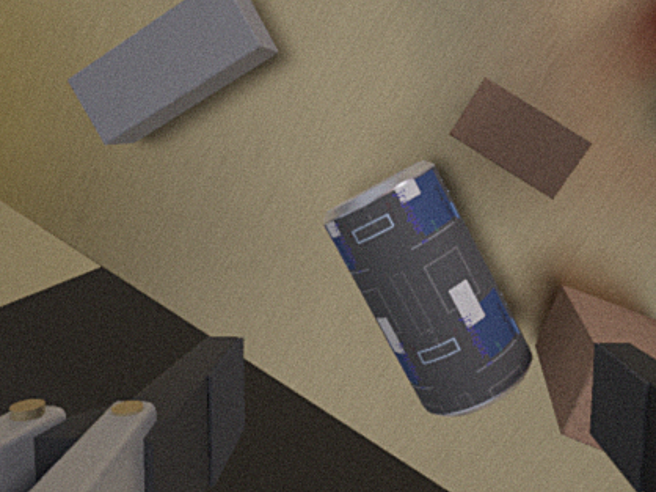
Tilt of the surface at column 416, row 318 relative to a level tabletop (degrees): 10
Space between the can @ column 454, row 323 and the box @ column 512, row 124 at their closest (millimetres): 19
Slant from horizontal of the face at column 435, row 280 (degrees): 19
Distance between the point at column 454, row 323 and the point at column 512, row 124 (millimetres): 109
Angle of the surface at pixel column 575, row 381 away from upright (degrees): 0
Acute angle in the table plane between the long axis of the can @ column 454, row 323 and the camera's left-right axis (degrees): 60
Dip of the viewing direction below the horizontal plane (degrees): 71
